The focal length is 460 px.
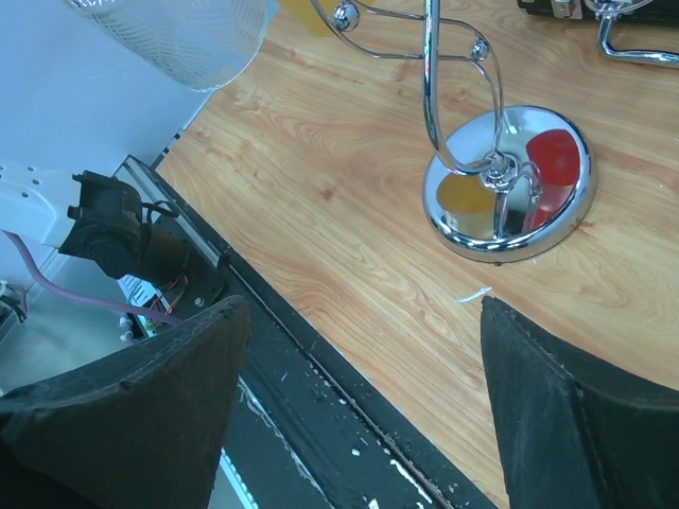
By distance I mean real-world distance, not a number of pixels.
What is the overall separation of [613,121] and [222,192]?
1.513 feet

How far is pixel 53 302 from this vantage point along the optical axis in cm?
74.0

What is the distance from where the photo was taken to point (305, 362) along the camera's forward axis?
436 millimetres

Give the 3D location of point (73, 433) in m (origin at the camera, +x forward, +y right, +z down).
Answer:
(0.069, -0.038, 0.026)

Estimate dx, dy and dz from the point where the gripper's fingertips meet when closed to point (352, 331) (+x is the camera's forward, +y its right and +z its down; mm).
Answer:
(269, 6, 53)

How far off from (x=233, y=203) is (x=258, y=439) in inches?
11.59

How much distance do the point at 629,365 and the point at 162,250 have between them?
480 millimetres

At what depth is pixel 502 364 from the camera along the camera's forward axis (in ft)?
0.373

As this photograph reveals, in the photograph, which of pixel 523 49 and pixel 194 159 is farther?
pixel 194 159

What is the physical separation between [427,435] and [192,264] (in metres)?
0.360

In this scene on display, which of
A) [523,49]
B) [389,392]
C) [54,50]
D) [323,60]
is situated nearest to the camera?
[389,392]

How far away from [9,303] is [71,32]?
43.2 centimetres

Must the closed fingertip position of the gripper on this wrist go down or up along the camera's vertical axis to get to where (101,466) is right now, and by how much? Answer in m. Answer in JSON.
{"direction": "down", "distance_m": 0.017}

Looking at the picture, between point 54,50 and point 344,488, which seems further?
point 54,50

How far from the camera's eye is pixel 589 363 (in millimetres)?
86

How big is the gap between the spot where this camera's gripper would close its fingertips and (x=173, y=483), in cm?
7.2

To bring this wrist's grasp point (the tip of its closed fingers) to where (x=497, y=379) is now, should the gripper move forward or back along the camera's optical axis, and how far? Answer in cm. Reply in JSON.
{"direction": "back", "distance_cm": 3.1}

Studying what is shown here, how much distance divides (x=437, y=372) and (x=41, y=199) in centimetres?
39.3

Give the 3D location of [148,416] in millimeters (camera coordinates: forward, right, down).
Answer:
(89, -36, 31)

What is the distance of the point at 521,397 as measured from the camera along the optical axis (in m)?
0.098

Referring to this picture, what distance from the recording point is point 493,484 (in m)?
0.307

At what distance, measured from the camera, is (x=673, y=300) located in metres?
0.287

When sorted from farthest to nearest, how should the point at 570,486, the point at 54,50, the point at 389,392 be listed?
1. the point at 54,50
2. the point at 389,392
3. the point at 570,486

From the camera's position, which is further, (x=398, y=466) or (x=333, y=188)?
(x=333, y=188)

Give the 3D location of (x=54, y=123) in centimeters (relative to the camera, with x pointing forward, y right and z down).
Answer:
(71.9, -42.8, -19.8)

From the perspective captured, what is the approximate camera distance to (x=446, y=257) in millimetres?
396

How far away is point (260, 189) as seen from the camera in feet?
1.887
